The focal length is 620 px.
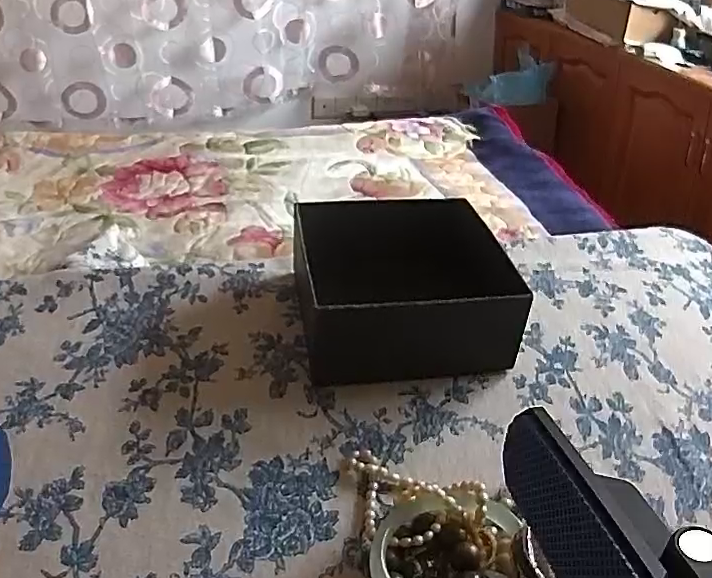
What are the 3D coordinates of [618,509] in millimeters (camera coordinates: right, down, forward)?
(40, 33, 83)

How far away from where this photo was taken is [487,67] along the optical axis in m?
2.377

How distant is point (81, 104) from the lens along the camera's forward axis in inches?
77.56

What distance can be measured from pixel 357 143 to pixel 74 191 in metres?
0.673

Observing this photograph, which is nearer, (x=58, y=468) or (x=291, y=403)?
(x=58, y=468)

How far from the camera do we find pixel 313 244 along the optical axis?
430mm

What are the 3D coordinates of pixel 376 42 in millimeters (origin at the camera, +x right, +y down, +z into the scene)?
(96, -910, 2165)

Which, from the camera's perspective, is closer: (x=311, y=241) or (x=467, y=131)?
(x=311, y=241)

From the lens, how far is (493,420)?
0.341 meters

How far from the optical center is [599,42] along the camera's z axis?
1739 mm

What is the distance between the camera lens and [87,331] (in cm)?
38.0

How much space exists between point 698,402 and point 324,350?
0.249 metres

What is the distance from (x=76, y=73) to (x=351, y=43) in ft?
3.314

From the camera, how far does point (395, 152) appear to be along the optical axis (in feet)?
4.719

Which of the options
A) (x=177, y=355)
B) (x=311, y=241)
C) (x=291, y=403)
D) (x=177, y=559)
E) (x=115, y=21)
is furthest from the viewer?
(x=115, y=21)

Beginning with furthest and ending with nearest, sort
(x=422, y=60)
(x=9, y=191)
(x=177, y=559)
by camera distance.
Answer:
(x=422, y=60) > (x=9, y=191) > (x=177, y=559)

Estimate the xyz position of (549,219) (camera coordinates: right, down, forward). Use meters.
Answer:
(0.393, -0.134, 1.197)

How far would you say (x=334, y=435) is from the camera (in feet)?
1.067

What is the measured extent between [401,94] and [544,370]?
81.49 inches

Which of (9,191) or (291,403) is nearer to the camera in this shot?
(291,403)

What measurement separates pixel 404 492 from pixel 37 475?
185mm

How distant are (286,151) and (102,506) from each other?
3.989 feet

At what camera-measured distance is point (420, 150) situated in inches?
57.41
